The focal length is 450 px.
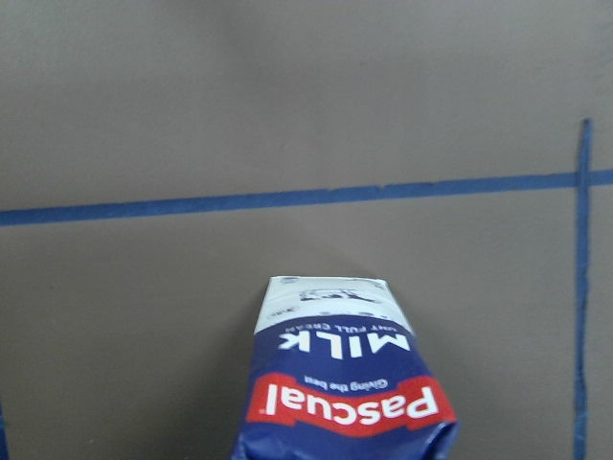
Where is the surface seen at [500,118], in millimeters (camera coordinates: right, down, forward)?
(124, -74, 287)

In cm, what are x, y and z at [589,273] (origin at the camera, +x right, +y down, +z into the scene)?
(19.1, 2.8, 30.0)

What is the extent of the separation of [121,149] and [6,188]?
0.078 m

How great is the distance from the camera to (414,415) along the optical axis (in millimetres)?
160

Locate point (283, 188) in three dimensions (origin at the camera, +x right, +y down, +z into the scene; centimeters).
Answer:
(-1.5, -2.9, 28.7)

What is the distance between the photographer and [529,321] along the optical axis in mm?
302

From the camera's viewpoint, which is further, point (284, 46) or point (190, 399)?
point (190, 399)

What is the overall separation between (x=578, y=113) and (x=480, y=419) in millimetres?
215

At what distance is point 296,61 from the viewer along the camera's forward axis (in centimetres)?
27.9

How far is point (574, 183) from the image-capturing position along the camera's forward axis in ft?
0.961

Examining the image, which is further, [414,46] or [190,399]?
[190,399]

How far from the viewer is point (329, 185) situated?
0.946 feet

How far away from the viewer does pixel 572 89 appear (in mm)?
286

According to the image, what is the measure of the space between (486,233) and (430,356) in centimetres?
9.1

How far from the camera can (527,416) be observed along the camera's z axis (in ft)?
1.016

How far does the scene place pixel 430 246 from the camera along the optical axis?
0.966ft

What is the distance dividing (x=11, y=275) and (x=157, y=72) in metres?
0.162

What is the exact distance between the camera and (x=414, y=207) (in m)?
0.291

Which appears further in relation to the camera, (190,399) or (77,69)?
(190,399)

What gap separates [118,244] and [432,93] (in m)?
0.224

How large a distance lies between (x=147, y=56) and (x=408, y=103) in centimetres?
16.6
